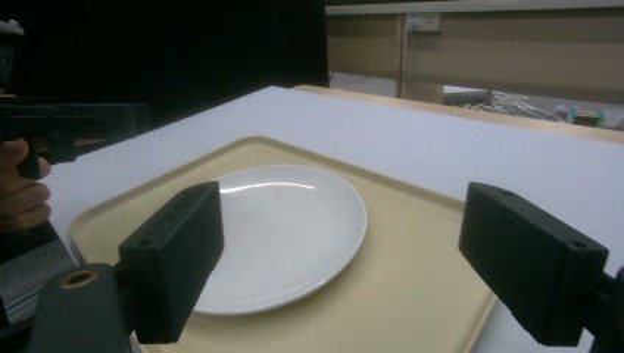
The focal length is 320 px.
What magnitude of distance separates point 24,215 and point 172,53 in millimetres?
517

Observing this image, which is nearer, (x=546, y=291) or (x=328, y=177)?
(x=546, y=291)

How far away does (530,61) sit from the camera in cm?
141.7

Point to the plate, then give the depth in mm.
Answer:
(284,233), 301 mm

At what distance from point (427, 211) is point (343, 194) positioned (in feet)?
0.280

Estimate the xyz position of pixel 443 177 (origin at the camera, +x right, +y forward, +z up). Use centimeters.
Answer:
(14.7, 35.6, -0.1)

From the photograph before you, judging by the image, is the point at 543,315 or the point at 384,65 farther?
the point at 384,65

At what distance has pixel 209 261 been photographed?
0.280ft

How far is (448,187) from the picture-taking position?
338mm

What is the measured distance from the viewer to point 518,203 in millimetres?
83

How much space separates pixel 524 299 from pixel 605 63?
166.4cm

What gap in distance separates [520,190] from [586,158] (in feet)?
0.367

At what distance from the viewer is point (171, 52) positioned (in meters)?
0.668

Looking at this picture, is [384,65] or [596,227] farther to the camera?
[384,65]

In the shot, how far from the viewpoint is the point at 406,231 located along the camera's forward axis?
0.947ft

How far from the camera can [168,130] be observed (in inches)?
21.85

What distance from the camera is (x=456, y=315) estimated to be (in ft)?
0.709

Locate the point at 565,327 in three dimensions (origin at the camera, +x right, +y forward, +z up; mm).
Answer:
(56, 70, -33)
